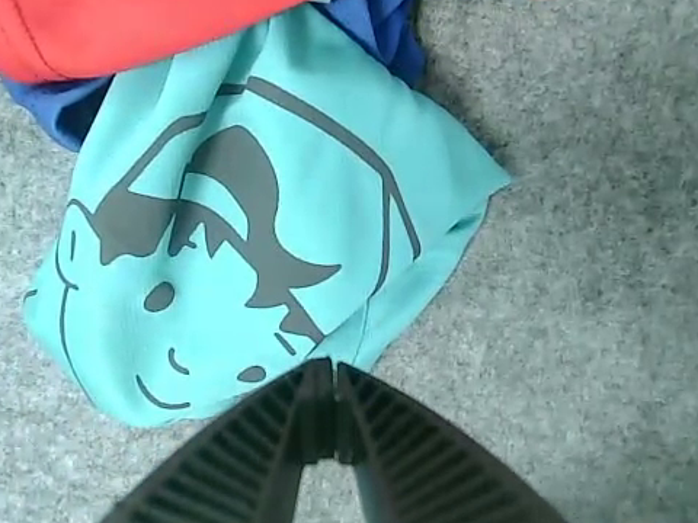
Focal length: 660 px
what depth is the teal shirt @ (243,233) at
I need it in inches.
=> That's 8.1in.
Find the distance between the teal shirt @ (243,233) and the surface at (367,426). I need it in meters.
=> Around 0.109m, point to point.
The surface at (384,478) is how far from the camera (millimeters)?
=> 97mm from the camera.
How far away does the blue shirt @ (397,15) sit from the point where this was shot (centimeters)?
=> That's 22.0cm.
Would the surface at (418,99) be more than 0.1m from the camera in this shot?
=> Yes.
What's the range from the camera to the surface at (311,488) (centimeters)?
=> 25.9cm, roughly.
